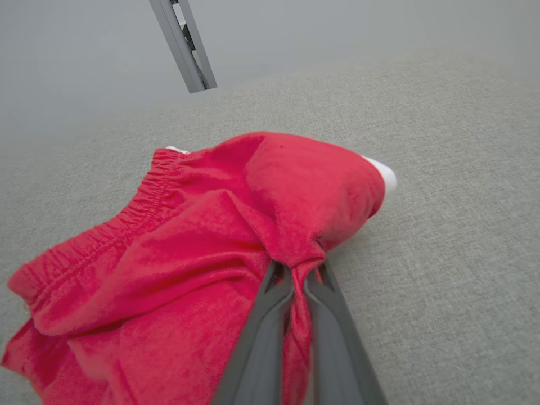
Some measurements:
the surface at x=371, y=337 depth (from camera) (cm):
11.4
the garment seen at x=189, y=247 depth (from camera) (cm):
11.7
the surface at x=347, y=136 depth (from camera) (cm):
22.3
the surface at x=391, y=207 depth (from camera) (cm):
16.2
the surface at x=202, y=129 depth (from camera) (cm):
28.1
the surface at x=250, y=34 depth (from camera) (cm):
61.4
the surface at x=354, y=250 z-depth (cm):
14.7
